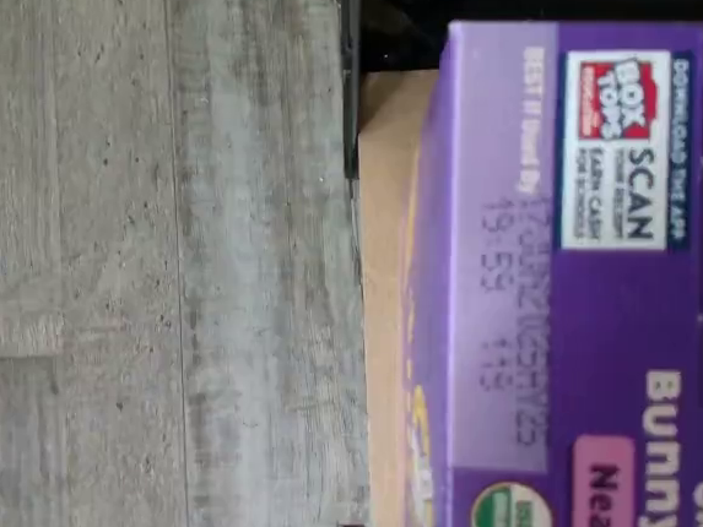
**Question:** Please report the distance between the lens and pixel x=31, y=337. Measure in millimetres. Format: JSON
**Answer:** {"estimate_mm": 362}

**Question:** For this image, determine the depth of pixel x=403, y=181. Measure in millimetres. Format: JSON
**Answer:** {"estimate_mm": 292}

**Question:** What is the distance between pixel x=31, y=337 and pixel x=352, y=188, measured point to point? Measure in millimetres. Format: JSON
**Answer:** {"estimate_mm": 173}

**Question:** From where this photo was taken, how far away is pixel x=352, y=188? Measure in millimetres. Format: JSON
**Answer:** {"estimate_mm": 369}

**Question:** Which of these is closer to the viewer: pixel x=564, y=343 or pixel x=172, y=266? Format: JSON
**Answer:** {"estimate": "pixel x=564, y=343"}

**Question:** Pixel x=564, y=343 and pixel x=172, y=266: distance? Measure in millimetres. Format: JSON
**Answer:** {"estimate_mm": 297}

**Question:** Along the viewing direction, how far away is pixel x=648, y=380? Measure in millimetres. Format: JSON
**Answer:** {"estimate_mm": 91}

